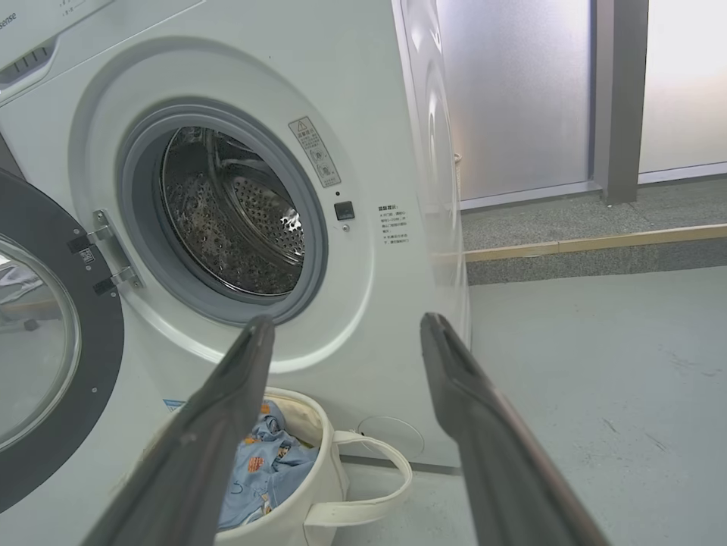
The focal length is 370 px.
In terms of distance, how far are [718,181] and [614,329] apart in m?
0.64

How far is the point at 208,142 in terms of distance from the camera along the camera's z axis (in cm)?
73.4

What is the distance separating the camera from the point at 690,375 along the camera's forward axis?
0.66 metres

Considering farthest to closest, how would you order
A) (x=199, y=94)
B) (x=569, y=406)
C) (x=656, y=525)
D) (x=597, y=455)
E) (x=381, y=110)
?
(x=569, y=406) > (x=597, y=455) > (x=656, y=525) > (x=199, y=94) > (x=381, y=110)

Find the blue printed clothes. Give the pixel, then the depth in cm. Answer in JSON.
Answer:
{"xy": [266, 470], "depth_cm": 45.7}

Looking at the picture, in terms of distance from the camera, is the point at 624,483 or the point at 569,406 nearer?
the point at 624,483

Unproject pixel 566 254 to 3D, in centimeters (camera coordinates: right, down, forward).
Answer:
(51.4, -4.8, 97.1)

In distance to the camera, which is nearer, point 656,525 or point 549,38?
point 656,525

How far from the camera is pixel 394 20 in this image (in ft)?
1.05

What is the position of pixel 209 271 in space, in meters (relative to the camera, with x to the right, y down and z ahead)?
(-0.271, -0.004, 0.647)

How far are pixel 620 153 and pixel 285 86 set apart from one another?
1023mm

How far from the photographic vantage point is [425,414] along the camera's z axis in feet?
1.76

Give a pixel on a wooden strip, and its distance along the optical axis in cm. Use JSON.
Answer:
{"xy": [622, 242], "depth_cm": 92.9}

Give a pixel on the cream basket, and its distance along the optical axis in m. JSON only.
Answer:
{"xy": [326, 478], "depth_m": 0.456}

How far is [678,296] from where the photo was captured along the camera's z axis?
2.776ft

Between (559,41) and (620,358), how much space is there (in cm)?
84.9

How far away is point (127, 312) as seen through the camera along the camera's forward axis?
2.014 feet

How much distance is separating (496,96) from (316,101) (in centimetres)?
94.0

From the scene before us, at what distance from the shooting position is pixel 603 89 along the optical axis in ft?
3.31

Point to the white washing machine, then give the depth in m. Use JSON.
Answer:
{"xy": [365, 69], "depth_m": 0.345}

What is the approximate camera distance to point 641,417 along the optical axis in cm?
61.4
